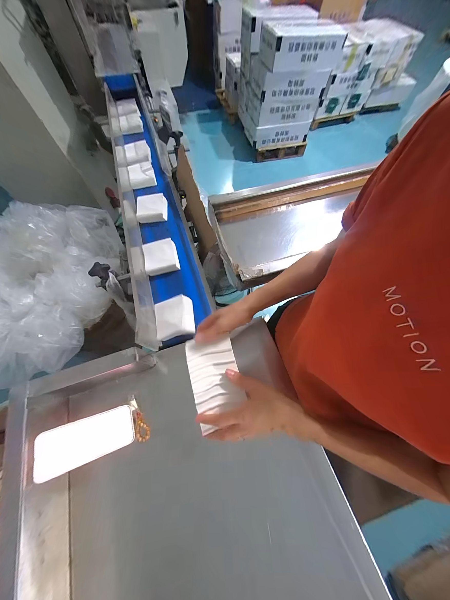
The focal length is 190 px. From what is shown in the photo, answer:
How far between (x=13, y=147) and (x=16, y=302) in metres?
1.262

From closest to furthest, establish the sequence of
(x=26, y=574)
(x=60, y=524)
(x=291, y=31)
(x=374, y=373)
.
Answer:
(x=374, y=373), (x=26, y=574), (x=60, y=524), (x=291, y=31)

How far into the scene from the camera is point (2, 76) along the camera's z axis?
35.03 inches

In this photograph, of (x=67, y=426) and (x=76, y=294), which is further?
(x=76, y=294)

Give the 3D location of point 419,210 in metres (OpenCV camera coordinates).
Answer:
(0.183, -0.084, 0.182)

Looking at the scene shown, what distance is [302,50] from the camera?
1509 mm

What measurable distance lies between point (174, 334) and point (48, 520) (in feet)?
1.191

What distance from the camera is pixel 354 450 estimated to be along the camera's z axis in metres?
0.283

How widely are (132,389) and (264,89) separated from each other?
8.364 ft

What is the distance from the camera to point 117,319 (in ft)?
2.934

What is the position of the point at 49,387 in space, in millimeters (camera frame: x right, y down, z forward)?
(-325, 161, 359)

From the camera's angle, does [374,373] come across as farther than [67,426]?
No

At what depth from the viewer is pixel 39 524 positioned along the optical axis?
0.309 metres

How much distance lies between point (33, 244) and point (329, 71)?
254.1 centimetres

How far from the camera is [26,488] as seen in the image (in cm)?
31.4

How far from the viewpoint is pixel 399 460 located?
0.262 m

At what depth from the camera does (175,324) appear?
461 mm

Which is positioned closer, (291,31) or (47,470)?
(47,470)

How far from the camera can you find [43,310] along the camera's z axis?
2.251 ft

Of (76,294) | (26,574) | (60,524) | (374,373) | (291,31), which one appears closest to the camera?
(374,373)

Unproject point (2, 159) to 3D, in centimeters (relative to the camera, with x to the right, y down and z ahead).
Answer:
(-147.4, -92.8, 128.3)

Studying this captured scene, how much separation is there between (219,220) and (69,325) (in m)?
0.633

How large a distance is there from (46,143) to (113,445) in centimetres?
168.5
